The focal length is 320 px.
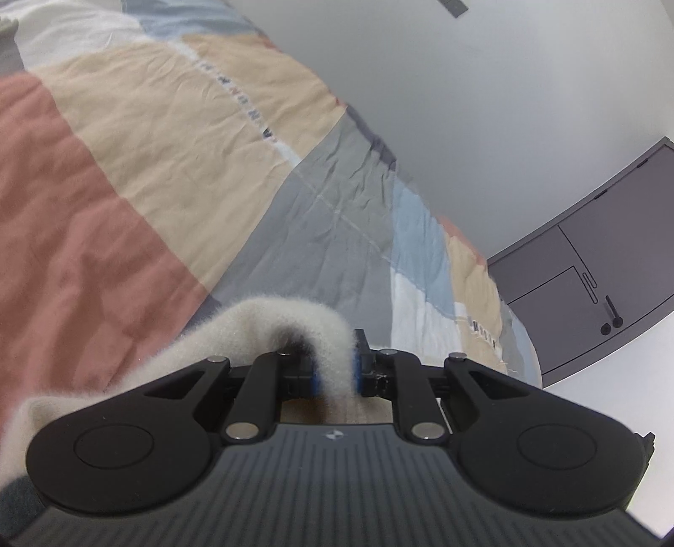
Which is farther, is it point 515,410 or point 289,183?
point 289,183

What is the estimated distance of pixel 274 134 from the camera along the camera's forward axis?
12.58 inches

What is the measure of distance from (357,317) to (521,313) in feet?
4.82

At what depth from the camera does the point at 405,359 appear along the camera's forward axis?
104 mm

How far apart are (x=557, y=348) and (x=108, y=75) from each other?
159.1 cm

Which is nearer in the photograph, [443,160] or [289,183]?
[289,183]

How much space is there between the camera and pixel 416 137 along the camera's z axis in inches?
52.62

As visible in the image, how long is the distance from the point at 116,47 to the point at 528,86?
4.949 feet

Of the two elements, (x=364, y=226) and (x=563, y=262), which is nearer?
(x=364, y=226)

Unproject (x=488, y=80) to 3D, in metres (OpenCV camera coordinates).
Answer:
(0.648, -0.806, 1.110)

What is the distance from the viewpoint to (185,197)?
0.20 metres

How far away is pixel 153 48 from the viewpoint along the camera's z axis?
0.748 ft

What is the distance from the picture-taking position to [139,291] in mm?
155

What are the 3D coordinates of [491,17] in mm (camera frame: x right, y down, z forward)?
(635, -1042, 912)

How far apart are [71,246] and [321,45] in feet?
4.40

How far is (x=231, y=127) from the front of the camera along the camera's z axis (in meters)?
0.27

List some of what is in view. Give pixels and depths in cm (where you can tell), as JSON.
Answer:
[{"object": "patchwork bed cover", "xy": [169, 147], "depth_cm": 20.7}, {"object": "towel", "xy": [270, 328]}, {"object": "grey wardrobe", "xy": [590, 269], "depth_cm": 120.6}]

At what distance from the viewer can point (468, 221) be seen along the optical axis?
1.59 metres
